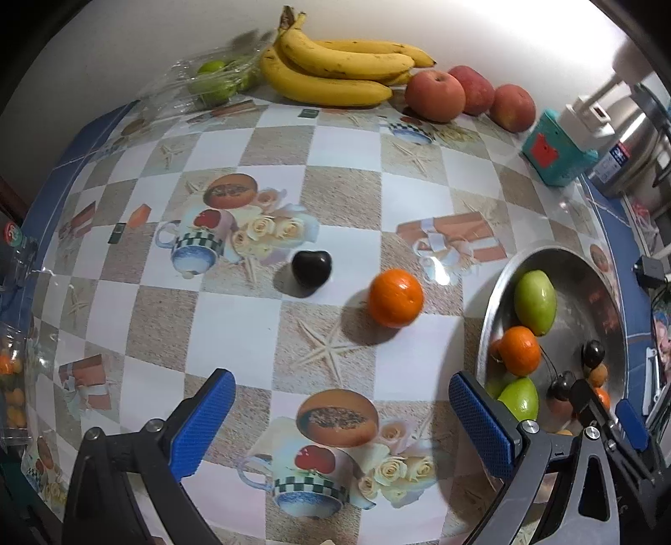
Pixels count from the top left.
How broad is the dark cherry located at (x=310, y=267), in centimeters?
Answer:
2.6 centimeters
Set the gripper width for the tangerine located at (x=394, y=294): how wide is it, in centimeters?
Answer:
3.4 centimeters
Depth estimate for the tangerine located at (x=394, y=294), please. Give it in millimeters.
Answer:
148 millimeters
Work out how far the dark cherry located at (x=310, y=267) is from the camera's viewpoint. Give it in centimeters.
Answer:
16.3 centimeters
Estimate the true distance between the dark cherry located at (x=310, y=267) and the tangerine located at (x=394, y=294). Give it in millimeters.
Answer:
55 millimeters
